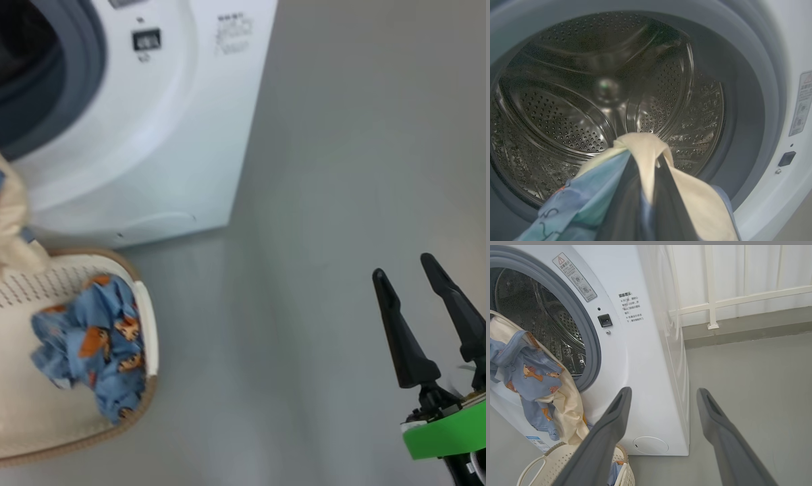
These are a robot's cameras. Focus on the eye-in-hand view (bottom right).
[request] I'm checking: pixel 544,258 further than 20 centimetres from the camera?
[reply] Yes
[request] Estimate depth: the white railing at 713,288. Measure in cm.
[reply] The camera is 81.2 centimetres from the white railing at 713,288.
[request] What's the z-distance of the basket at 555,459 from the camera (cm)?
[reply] 49.9 centimetres.
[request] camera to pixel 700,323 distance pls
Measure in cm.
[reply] Somewhere near 97.9 centimetres.
